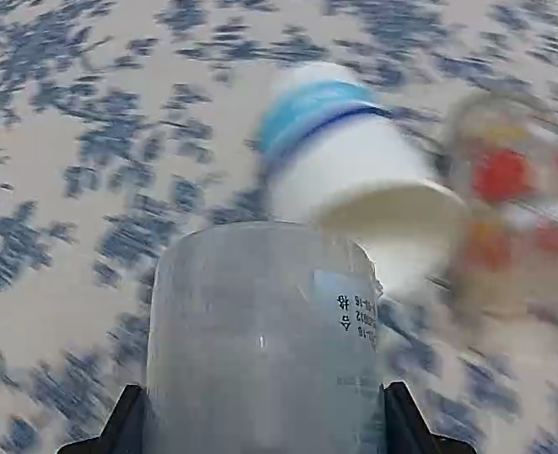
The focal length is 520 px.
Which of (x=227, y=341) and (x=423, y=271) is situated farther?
(x=423, y=271)

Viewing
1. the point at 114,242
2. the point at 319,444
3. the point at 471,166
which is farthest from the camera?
the point at 114,242

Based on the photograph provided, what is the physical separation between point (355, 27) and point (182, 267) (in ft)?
0.84

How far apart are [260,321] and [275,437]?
0.02 metres

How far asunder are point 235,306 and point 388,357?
114mm

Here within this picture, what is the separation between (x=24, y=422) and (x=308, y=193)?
0.452ft

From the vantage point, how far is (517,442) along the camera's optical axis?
178 millimetres

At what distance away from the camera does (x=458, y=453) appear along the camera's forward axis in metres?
0.09

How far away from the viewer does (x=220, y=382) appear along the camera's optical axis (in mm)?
94

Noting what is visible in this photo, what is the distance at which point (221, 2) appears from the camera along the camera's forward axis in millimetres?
322

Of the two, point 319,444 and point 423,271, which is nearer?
point 319,444

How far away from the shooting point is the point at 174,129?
25.7cm

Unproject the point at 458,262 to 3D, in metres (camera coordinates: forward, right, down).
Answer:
(0.214, 0.077, 0.015)

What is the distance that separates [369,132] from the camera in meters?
0.18

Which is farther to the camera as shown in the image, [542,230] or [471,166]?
[471,166]

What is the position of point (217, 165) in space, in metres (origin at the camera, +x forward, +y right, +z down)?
(0.245, -0.029, -0.029)

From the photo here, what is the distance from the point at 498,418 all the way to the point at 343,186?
0.371 feet

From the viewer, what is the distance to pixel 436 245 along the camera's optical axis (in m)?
0.19

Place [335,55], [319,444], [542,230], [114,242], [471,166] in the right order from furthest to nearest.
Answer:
[335,55] → [114,242] → [471,166] → [542,230] → [319,444]

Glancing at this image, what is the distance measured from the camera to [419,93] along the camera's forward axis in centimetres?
28.1

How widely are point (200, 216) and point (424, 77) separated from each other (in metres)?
0.16

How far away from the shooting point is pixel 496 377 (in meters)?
0.19

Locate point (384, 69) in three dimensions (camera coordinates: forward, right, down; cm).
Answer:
(29.1, 6.2, -9.3)
